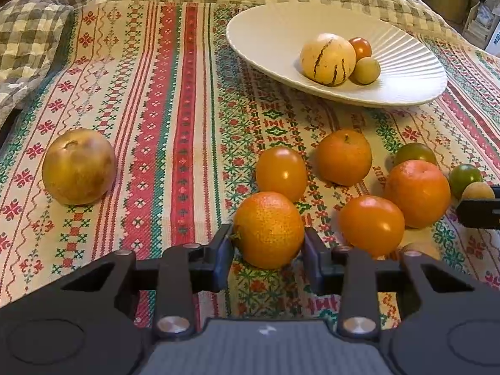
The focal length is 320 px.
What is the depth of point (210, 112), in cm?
25.0
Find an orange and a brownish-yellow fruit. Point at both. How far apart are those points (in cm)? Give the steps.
Orange: pixel (268, 223), depth ≈ 13.4 cm
Brownish-yellow fruit: pixel (80, 162), depth ≈ 15.7 cm
Gap in the image plane ≈ 11.0 cm
Depth gap = 15.7 - 13.4 = 2.3 cm
Distance = sqrt(gap in the image plane^2 + depth gap^2) = sqrt(11.0^2 + 2.3^2) = 11.2 cm
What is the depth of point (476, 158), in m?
0.242
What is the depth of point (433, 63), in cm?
27.8
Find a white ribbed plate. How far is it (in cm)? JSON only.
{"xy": [268, 36], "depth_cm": 30.4}
